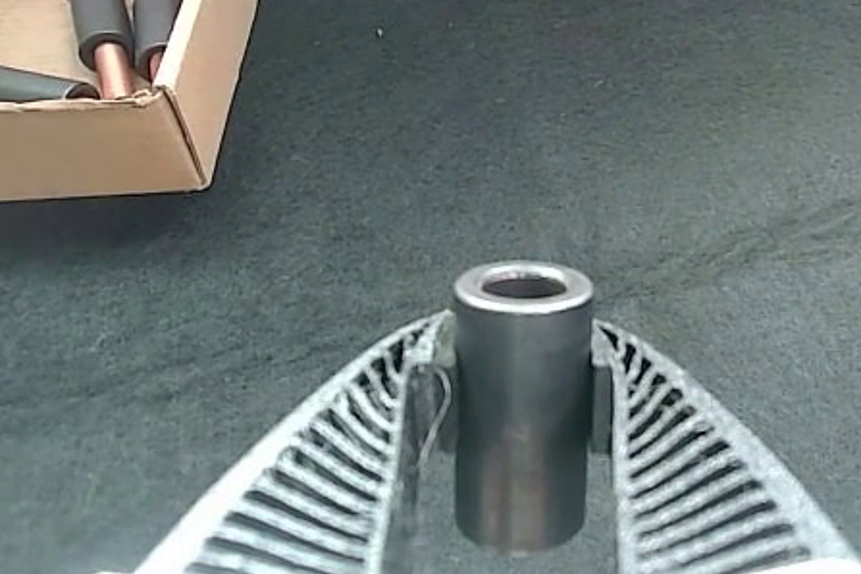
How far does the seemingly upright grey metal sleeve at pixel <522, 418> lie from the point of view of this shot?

117 millimetres

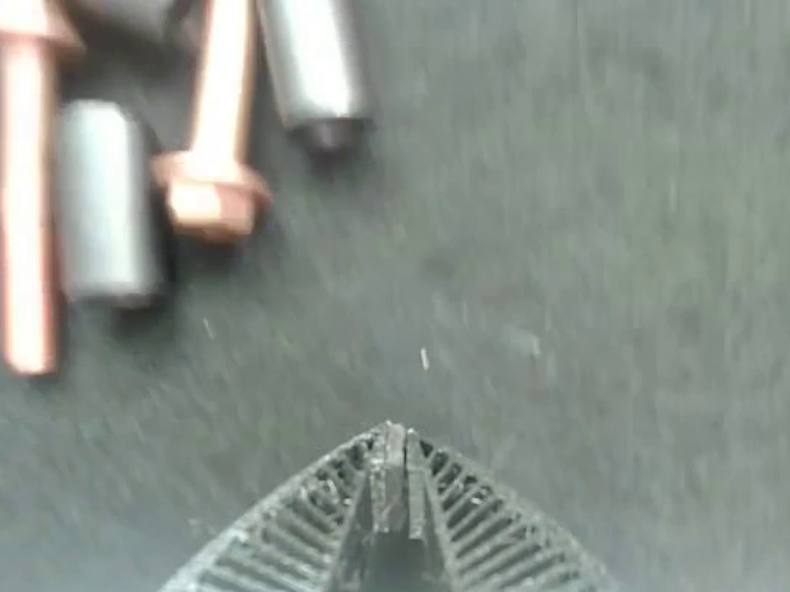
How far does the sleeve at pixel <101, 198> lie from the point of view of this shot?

132 millimetres

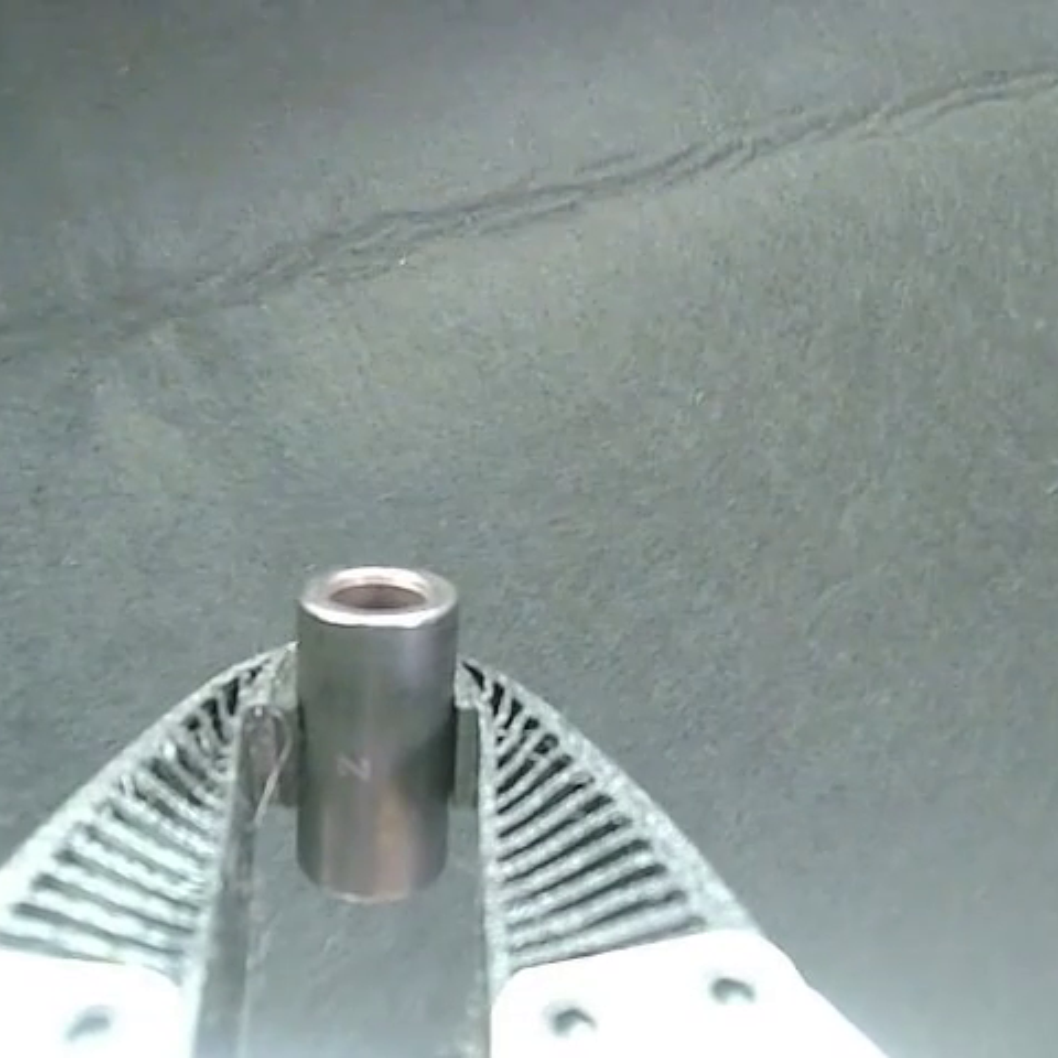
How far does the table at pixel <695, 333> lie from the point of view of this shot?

303 millimetres

